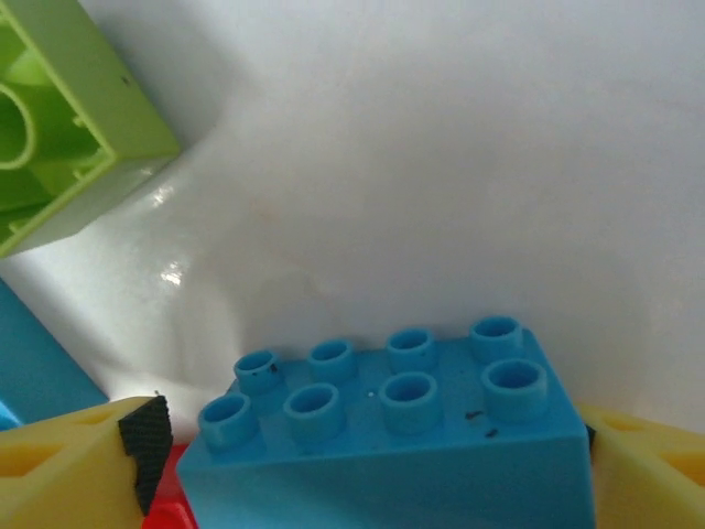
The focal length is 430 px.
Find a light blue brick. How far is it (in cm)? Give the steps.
Position in the image: (386, 442)
Opposite edges: (198, 423), (583, 423)
Size in pixels = 583 - 198 = 385 px
Real size ≈ 6.0 cm
Depth = focal length * real size / size in pixels = 430 * 6.0 / 385 = 6.7 cm
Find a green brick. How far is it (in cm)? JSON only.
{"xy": [66, 144], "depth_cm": 7.0}
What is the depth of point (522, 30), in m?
0.07
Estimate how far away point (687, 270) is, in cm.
7.9
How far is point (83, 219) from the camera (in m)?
0.08
